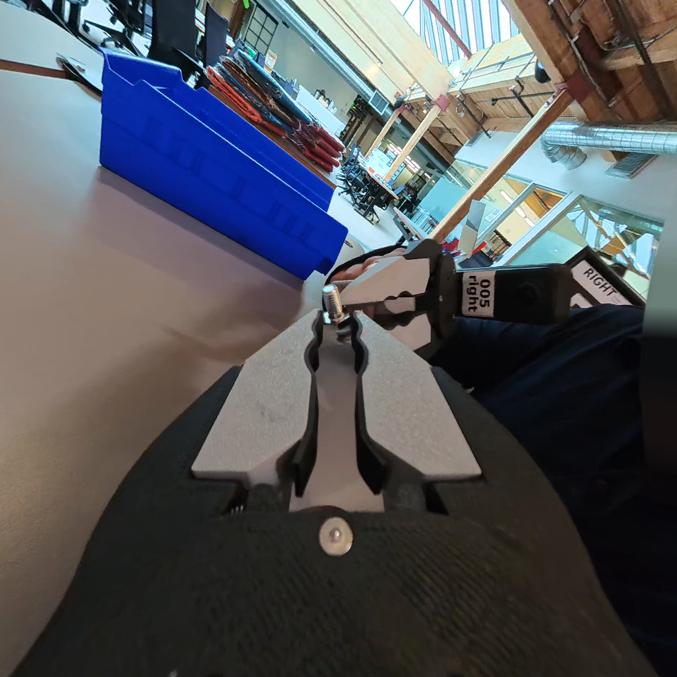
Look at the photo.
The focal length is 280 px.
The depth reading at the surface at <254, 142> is 47 centimeters.
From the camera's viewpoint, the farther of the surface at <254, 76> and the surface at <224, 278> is the surface at <254, 76>.
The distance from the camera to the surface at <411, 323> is 20 centimeters.
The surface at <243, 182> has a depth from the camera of 33 centimeters.
